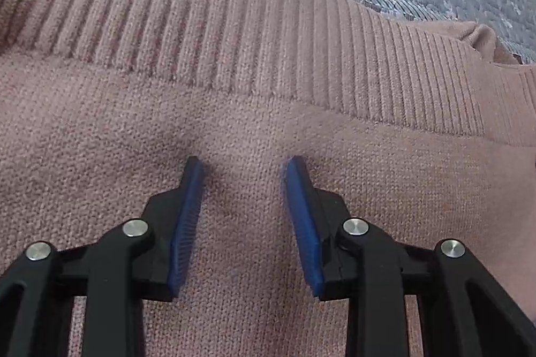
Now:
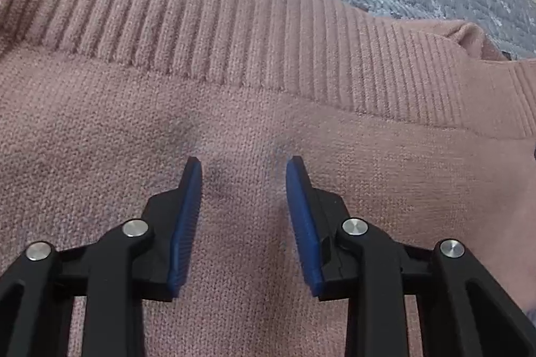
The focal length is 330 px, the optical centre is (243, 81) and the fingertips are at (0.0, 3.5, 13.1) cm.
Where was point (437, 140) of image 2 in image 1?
[453, 149]
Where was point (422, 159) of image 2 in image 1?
[438, 169]
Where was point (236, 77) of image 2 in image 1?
[245, 84]
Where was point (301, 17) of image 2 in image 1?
[314, 19]
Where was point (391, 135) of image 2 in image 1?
[407, 144]
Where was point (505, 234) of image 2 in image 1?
[515, 242]
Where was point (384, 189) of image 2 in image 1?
[400, 202]
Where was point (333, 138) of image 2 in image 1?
[348, 149]
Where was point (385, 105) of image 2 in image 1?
[401, 112]
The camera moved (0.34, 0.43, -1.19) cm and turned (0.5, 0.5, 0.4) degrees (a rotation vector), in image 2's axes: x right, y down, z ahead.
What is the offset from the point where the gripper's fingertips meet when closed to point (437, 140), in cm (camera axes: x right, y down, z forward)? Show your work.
Same point in image 1: (453, 149)
Lens distortion: too large to triangulate
Depth by eye ≈ 17.6 cm
Right of the camera ≈ 12.0 cm
Down from the camera ≈ 3.7 cm
Offset = (right, down, depth) - fingertips = (12.0, 3.7, 17.6) - (0.0, 3.5, 13.1) = (12.0, 0.2, 4.5) cm
Would the fingertips close on that exact spot? no
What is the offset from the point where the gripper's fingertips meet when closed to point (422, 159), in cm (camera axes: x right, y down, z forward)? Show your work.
Same point in image 1: (438, 169)
Lens distortion: too large to triangulate
Depth by eye ≈ 16.5 cm
Right of the camera ≈ 10.3 cm
Down from the camera ≈ 4.5 cm
Offset = (right, down, depth) - fingertips = (10.3, 4.5, 16.5) - (0.0, 3.5, 13.1) = (10.3, 1.0, 3.4) cm
Would the fingertips close on that exact spot? no
